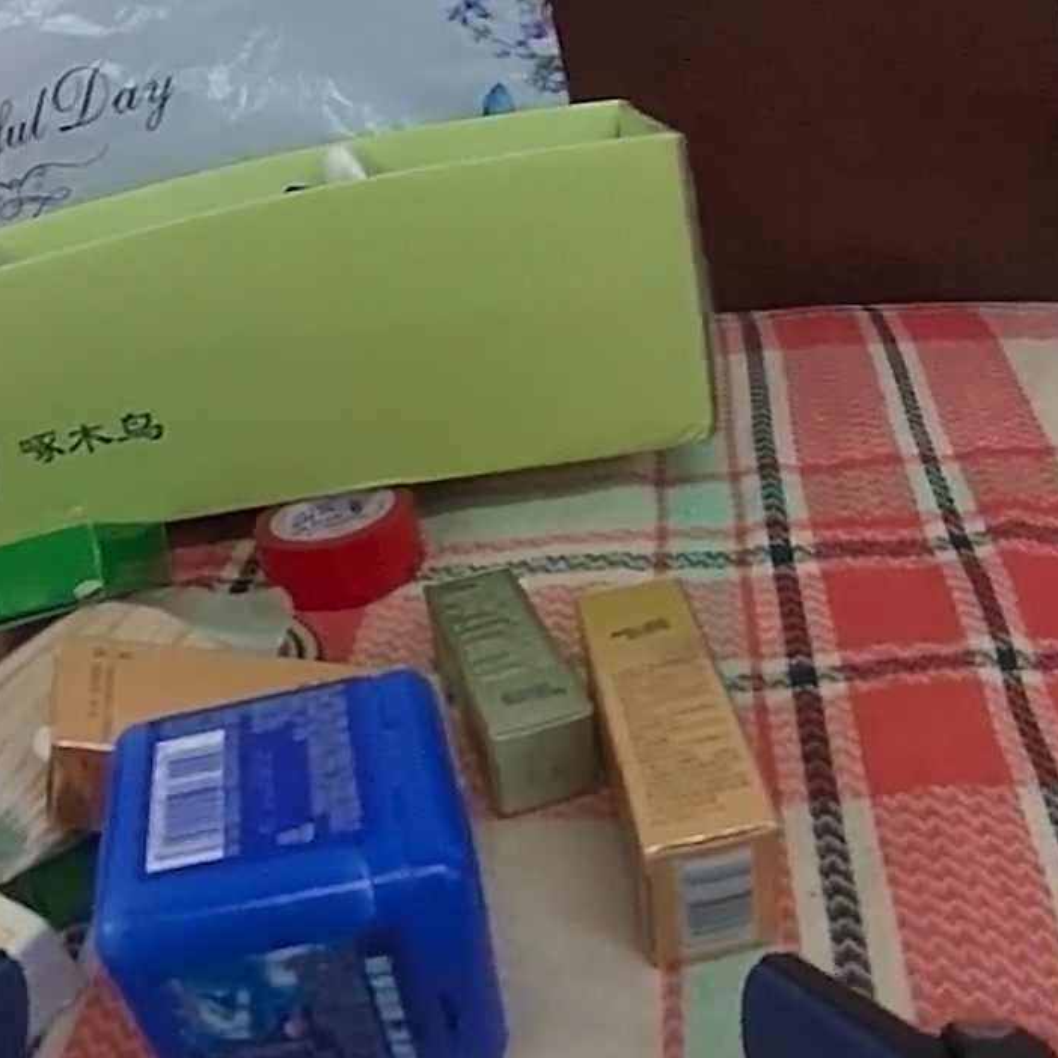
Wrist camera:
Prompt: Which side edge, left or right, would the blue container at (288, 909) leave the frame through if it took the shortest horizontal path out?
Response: left

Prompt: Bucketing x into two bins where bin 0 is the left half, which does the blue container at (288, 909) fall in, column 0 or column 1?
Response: column 0

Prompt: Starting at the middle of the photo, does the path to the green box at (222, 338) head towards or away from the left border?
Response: towards

